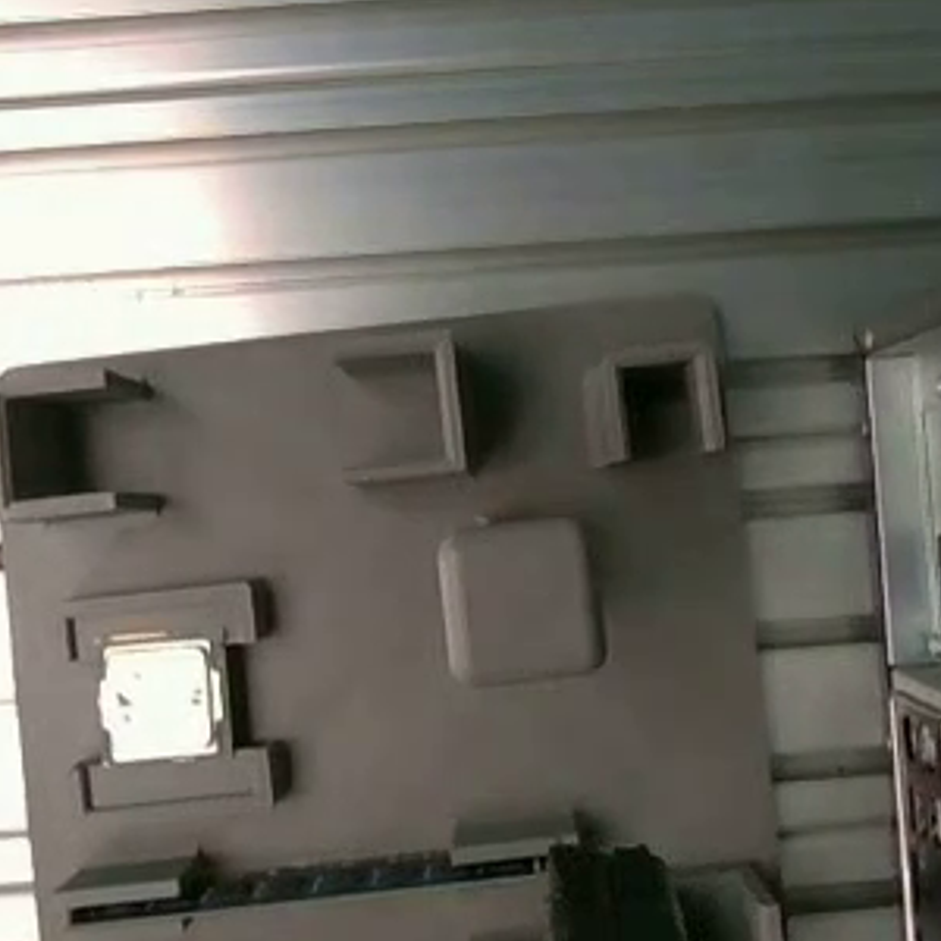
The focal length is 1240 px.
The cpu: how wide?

3.6 centimeters.

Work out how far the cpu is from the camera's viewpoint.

35.2 centimeters.

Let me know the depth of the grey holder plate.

36.7 centimeters.

